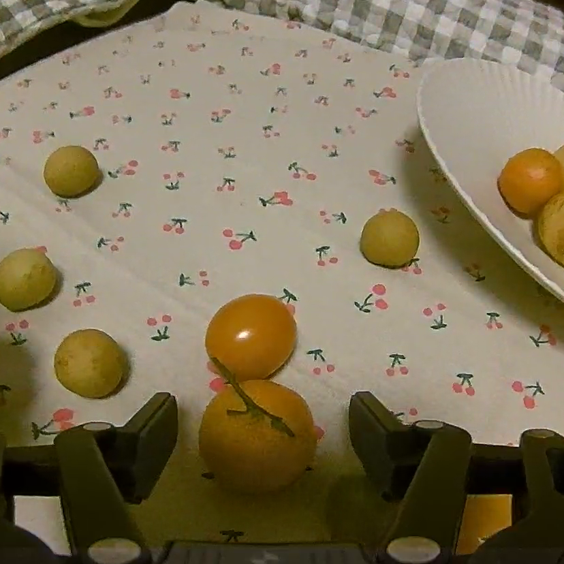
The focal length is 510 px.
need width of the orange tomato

3.2 cm

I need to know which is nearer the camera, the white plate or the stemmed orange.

the stemmed orange

